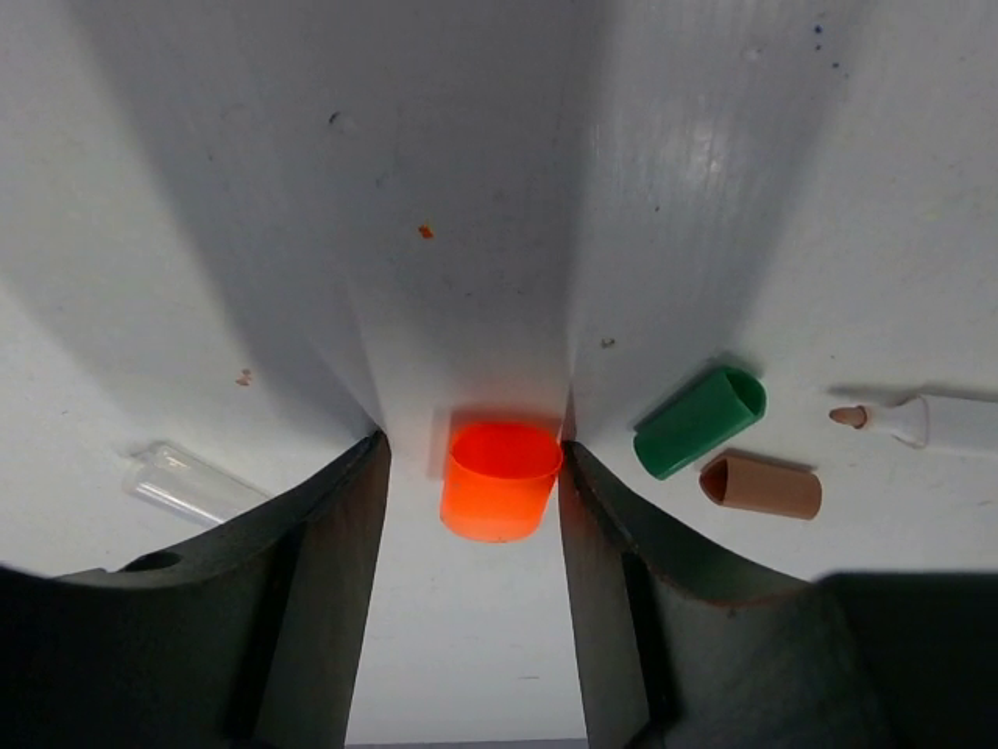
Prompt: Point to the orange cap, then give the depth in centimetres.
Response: 499,478, 13.2 cm

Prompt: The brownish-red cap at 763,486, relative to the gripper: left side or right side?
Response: Right!

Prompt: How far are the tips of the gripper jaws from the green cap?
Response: It's 5.4 cm.

